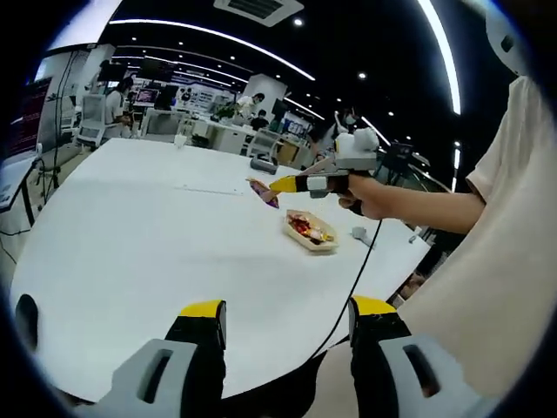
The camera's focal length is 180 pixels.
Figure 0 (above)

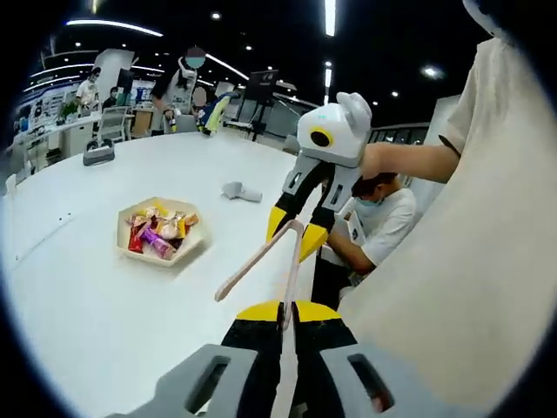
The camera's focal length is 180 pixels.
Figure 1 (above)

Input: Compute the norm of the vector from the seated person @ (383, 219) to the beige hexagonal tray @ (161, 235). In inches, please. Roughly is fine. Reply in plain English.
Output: They're about 29 in apart.
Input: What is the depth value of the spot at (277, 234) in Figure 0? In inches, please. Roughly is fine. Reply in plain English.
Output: Somewhere near 21 in.
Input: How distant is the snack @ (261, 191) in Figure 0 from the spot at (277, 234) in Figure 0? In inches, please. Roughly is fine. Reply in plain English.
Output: 9 in or so.
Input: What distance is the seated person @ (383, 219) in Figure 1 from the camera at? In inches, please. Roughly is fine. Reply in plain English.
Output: 26 in from the camera.
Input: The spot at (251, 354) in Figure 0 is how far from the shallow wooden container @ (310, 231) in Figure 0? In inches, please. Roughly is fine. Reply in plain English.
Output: About 17 in apart.
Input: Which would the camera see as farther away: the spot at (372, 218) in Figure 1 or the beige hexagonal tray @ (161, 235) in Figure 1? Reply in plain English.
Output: The farther one is the spot at (372, 218) in Figure 1.
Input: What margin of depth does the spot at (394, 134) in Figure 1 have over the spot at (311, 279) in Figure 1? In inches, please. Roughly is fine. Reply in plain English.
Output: Depth difference is 161 in.
